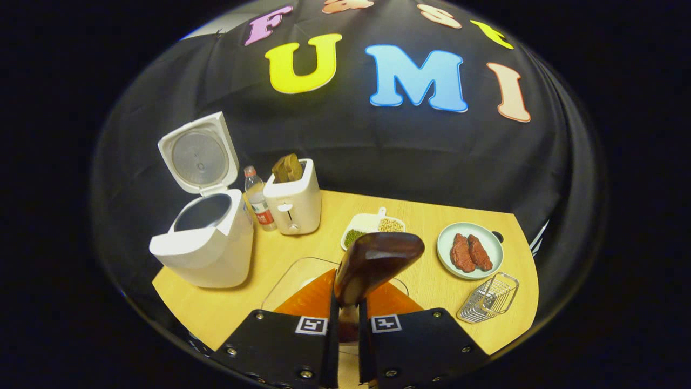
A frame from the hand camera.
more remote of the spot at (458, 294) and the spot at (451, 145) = The spot at (451, 145).
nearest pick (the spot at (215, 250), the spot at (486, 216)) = The spot at (215, 250).
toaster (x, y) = (293, 203)
